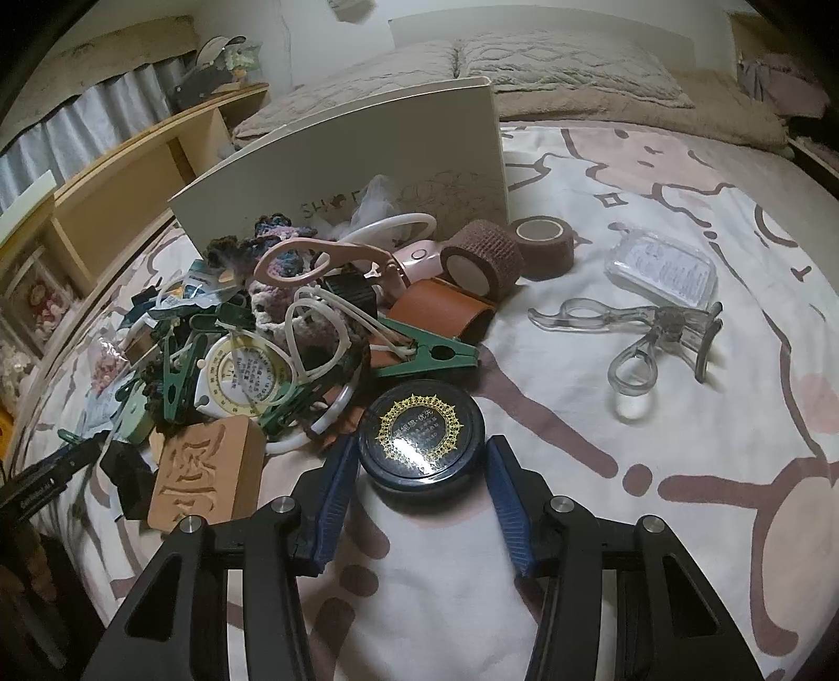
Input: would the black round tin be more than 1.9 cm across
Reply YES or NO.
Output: YES
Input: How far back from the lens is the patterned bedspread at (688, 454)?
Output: Roughly 9.3 cm.
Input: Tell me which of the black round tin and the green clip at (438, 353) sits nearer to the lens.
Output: The black round tin.
